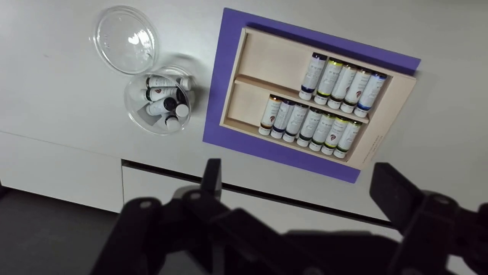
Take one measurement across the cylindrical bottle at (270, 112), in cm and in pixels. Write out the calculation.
Physical span ≈ 7.7 cm
Edges: (263, 135), (276, 96)
Apparent span = √((276 - 263)² + (135 - 96)²) = 41 px
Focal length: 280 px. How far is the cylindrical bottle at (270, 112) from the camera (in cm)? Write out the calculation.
Depth = focal length · physical span / apparent span = 280 · 7.7 / 41 = 52.6 cm
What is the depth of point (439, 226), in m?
0.092
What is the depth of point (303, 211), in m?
0.636
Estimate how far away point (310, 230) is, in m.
0.661
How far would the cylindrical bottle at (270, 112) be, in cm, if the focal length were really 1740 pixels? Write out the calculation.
Depth = focal length · physical span / apparent span = 1740 · 7.7 / 41 = 326.8 cm
